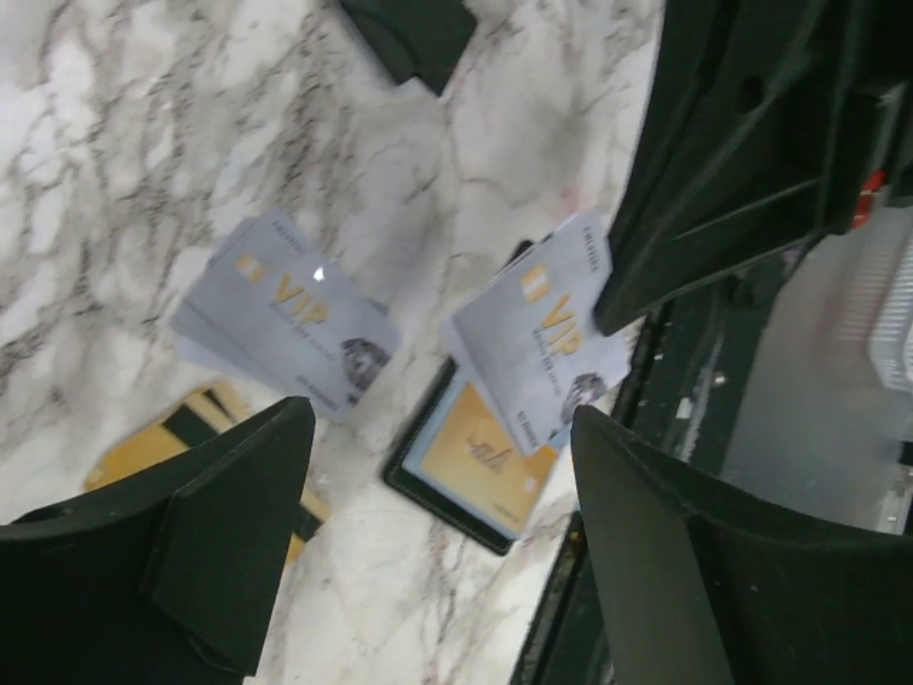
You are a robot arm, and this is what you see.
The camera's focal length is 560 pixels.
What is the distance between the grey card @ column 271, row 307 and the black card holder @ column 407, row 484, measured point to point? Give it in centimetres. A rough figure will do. About 11 centimetres.
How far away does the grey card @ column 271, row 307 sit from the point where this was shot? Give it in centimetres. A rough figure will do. About 24 centimetres.
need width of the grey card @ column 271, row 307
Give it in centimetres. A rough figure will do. 6 centimetres
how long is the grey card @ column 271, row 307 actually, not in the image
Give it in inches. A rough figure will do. It's about 4 inches long.
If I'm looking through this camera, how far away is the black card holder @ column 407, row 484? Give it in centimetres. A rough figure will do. 28 centimetres from the camera.
